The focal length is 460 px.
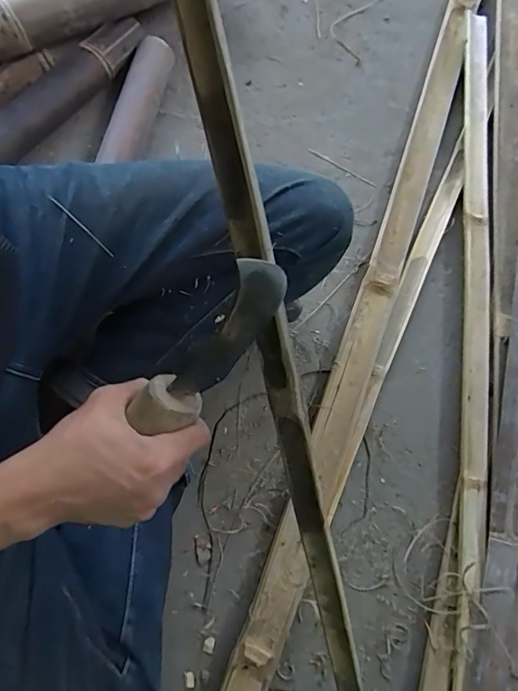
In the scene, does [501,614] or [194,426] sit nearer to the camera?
[194,426]

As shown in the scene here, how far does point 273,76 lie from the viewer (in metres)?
0.780

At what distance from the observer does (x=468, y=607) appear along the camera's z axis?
0.624m

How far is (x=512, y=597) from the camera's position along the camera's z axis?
0.630 meters

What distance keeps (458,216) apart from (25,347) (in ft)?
2.150

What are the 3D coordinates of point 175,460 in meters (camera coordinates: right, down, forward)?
(-0.061, 0.083, 0.331)

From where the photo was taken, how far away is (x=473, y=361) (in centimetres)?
69.1

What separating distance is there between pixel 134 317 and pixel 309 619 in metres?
0.462

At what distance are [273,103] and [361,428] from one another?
0.556 m

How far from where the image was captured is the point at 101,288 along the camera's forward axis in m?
0.455

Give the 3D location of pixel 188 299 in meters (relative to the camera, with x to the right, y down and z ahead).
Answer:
(-0.081, -0.053, 0.512)

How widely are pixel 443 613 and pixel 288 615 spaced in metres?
0.210

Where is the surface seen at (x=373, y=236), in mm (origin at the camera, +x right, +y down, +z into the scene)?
(179, -173, 727)

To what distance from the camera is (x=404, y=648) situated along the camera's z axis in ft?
2.053

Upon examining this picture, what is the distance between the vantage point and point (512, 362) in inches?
26.61

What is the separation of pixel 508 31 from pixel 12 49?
31.60 inches

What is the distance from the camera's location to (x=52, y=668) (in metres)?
0.400

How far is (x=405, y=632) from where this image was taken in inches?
24.79

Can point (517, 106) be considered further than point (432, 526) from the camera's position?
Yes

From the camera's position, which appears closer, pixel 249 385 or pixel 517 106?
pixel 249 385

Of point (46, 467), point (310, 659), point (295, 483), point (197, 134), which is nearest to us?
point (46, 467)

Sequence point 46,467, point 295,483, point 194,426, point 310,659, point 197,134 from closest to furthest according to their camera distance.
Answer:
point 46,467 < point 194,426 < point 295,483 < point 310,659 < point 197,134

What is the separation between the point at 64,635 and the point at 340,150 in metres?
0.754
